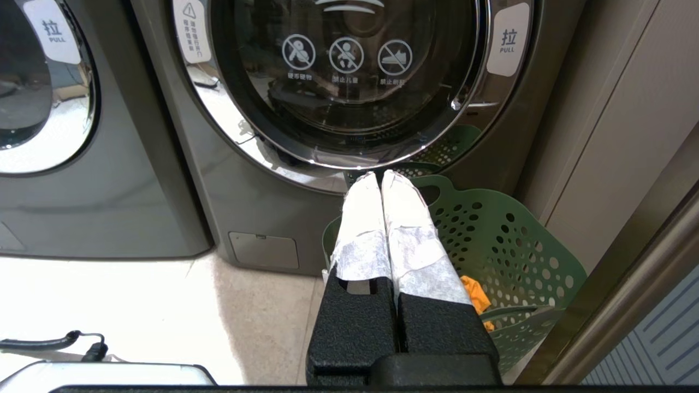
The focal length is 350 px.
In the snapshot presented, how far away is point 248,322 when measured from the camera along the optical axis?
81.6 cm

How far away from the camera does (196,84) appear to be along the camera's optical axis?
1.942 ft

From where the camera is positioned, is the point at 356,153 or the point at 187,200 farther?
the point at 187,200

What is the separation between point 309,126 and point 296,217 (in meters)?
0.222

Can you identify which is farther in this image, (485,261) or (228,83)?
(485,261)

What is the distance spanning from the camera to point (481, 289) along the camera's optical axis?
79.6 cm

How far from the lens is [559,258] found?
60.6cm

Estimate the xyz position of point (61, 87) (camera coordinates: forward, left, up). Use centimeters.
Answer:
(62.9, 51.6, 19.7)

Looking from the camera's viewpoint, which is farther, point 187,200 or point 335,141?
point 187,200

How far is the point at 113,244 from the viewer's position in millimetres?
893

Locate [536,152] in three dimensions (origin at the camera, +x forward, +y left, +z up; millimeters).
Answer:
(683, -351, 87)

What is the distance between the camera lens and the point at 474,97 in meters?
0.571

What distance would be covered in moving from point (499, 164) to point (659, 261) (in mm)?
468

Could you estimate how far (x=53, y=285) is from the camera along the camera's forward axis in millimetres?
892

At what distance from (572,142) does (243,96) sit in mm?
563

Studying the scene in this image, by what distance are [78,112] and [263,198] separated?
37.1 cm

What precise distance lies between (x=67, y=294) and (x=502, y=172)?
1.043 metres

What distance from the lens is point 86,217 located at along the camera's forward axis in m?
0.835

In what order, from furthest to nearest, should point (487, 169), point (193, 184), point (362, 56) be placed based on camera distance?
point (193, 184) > point (487, 169) > point (362, 56)

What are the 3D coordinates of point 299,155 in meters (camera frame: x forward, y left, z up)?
(0.645, 0.095, 0.076)

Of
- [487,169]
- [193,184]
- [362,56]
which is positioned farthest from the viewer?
[193,184]

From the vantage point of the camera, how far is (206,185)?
29.47 inches

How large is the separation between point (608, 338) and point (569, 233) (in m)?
0.499
